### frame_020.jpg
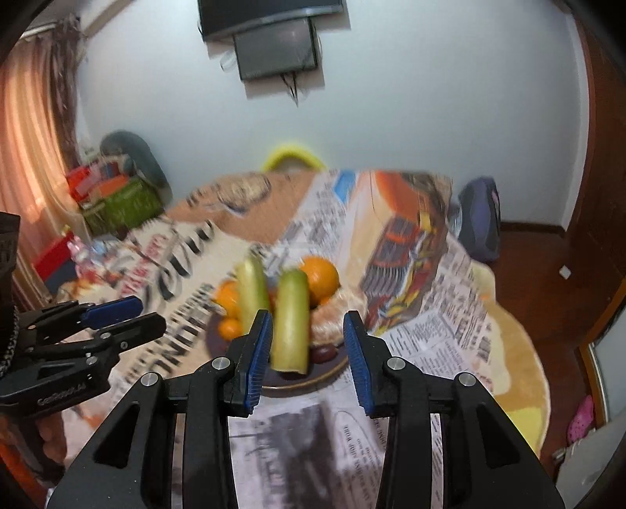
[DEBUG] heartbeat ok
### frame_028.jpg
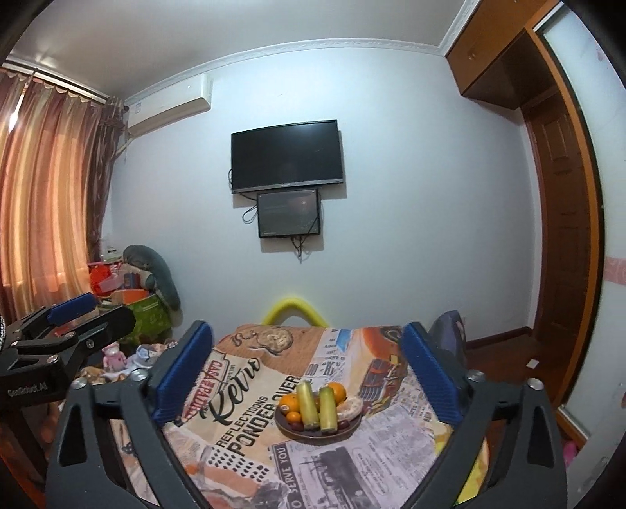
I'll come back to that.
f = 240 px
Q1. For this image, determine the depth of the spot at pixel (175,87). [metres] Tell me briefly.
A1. Looks like 1.404m.

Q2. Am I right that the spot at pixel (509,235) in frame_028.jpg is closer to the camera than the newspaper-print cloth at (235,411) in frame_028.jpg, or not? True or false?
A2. False

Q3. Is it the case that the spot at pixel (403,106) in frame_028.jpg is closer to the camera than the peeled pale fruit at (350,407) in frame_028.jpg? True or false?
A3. False

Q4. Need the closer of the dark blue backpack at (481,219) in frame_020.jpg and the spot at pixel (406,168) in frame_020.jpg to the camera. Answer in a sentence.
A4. That's the dark blue backpack at (481,219) in frame_020.jpg.

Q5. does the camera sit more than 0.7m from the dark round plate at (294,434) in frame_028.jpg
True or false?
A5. False

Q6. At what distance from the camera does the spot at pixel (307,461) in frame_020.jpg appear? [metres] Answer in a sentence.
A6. It's about 0.167m away.

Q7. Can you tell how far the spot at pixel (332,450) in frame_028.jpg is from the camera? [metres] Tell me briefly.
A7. Roughly 0.367m from the viewpoint.

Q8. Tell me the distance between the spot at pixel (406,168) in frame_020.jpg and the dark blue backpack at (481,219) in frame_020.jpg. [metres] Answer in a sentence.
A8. I get 0.504m.

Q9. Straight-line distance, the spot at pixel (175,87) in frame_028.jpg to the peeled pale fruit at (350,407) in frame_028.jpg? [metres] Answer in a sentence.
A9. It's about 2.306m.

